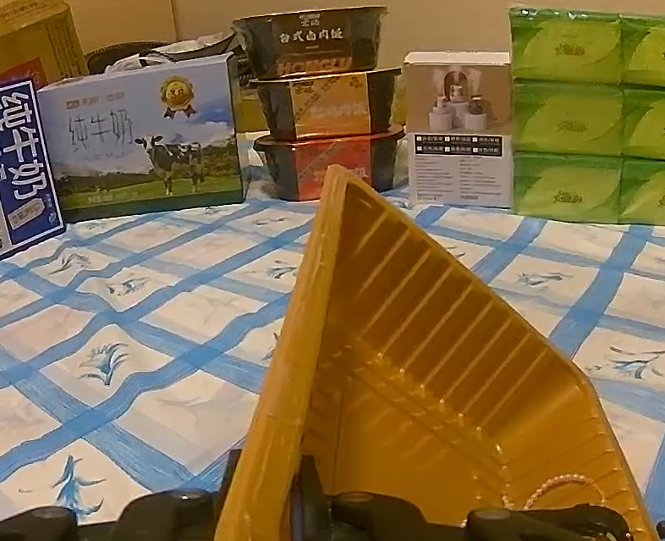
Q1. Is the surface at 411,148 located more distant from the camera compared to the surface at 130,446? Format: JSON
A1. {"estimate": true}

Q2. Please give distance of the surface at 110,200 from the surface at 528,168. In cm, please. Format: JSON
A2. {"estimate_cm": 55.9}

Q3. In three-dimensional space, how far apart are the surface at 634,458 and the surface at 130,446? In cm, please. Format: JSON
A3. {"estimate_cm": 31.6}

Q4. Is the surface at 634,458 nearer the camera than the surface at 110,200, or is it the reverse? Format: JSON
A4. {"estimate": "surface at 634,458"}

Q5. How far away from the viewer does the surface at 62,380 sit? In cm, please. Format: JSON
A5. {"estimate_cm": 45.6}

